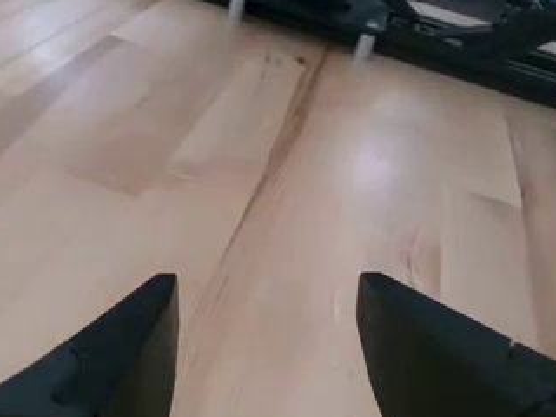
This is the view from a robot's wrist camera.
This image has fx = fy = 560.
Operator: Compare the depth of the point at (536,301) and the point at (487,334). Which is farther?
Robot: The point at (536,301)
Operator: In the actual world, the point at (487,334) is how far from the point at (112,28)? Report lengths in centimeters. Roughly is fine.
Robot: 36 cm
Operator: How much distance separates the camera from the point at (112,28)? Report lengths in centimeters. Roughly is fine.
Robot: 38 cm
Operator: dist the point at (353,204) to the point at (92,0)? Report lengths in centimeters. Roughly is fine.
Robot: 26 cm
